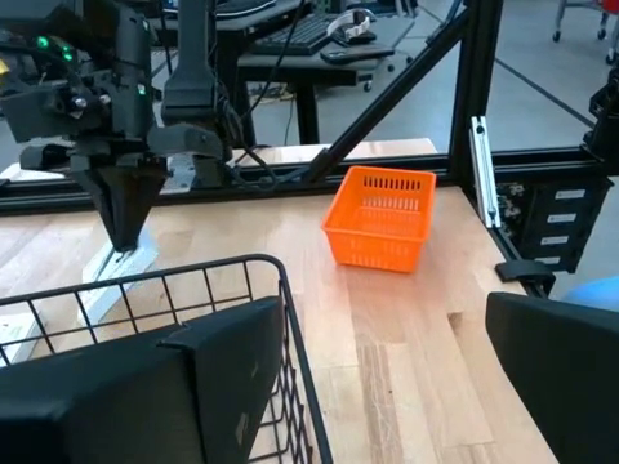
How far away does the spot at pixel (299, 222) sit from the point where this was shot? Roughly is fine.
555mm.
what is distance of the spot at pixel (364, 357) to the camera
Roughly is fine.
371mm.
How far do you reckon the spot at pixel (127, 110) is from the spot at pixel (364, 357)? Roughly is fine.
289mm.
